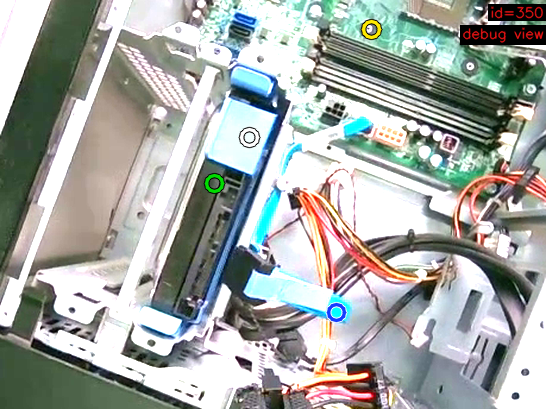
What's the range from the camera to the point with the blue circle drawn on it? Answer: Maybe 17.1 cm.
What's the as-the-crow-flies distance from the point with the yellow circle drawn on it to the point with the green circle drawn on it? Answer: Roughly 21.0 cm.
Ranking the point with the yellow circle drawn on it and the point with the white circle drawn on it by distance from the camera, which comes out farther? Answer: The point with the yellow circle drawn on it is the more distant one.
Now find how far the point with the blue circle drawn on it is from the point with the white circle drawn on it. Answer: ~7.9 cm
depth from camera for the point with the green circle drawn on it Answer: Around 20.0 cm.
